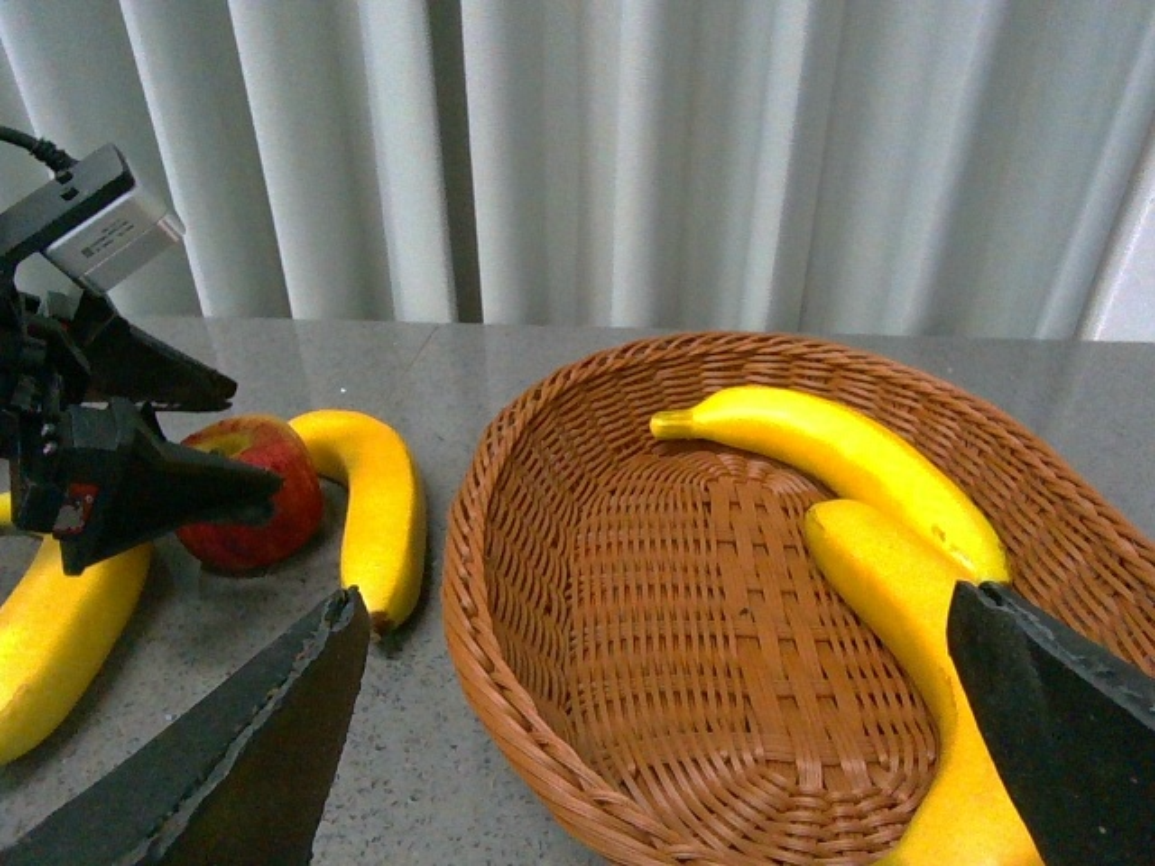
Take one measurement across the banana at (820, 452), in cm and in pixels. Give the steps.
Real span ≈ 15.6 cm
Opposite edges: (702, 401), (989, 525)
Apparent span = sqrt((989 - 702)^2 + (525 - 401)^2) = 313 px
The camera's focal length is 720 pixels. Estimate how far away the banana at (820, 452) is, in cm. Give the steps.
Depth = focal length * real span / apparent span = 720 * 15.6 / 313 = 35.9 cm
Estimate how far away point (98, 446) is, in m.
0.236
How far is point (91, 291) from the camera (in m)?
0.268
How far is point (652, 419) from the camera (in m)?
0.399
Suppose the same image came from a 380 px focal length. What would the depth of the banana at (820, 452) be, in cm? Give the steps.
Depth = focal length * real span / apparent span = 380 * 15.6 / 313 = 18.9 cm
